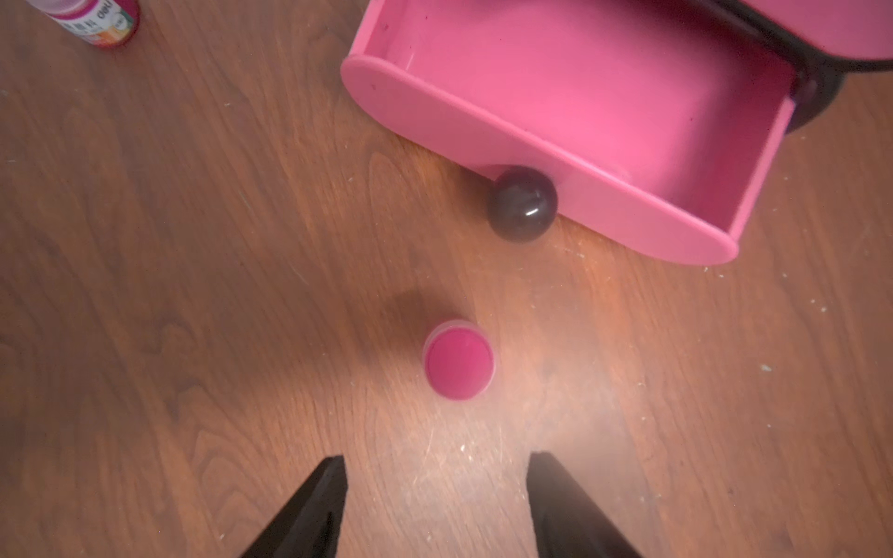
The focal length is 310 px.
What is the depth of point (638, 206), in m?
0.128
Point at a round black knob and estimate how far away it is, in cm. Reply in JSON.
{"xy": [522, 206], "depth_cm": 13.4}
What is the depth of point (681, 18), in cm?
16.7
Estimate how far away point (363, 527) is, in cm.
17.4
